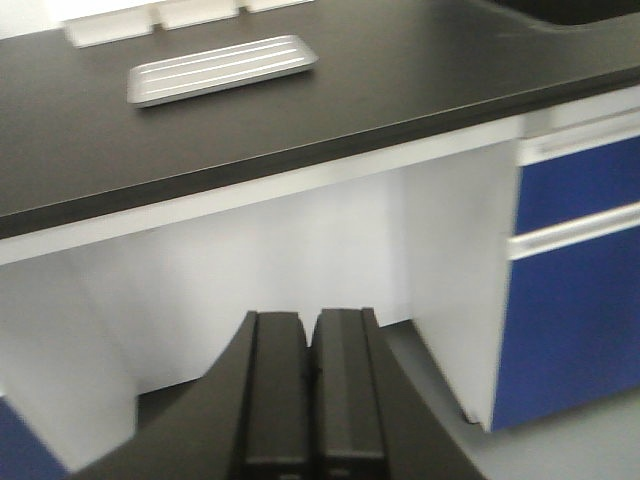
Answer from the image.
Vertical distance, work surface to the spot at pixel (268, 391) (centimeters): 15
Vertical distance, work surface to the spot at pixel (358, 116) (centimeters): 0
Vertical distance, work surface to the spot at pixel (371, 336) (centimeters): 15
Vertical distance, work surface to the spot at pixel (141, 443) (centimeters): 17
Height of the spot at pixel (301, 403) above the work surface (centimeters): 15
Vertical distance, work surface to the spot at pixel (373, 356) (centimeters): 15
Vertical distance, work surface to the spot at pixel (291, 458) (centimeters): 16
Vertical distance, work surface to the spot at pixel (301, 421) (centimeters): 15
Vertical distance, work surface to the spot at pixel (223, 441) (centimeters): 16
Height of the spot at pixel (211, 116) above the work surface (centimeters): 0
